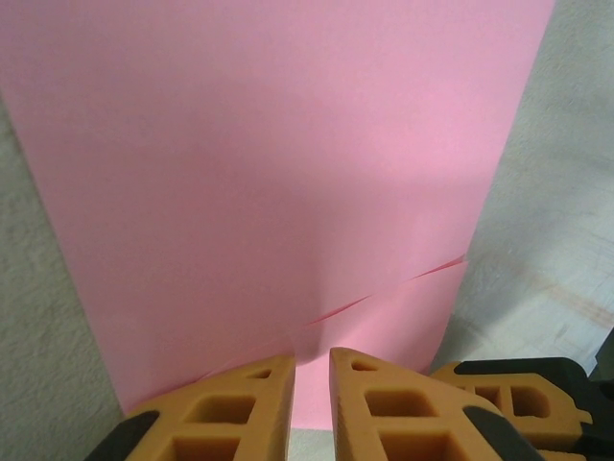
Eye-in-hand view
1. Lining up with the pink paper located at (250, 167) — what's the left/right and up/down move for the gripper?
A: left 9 mm; up 54 mm B: left 9 mm; down 54 mm
A
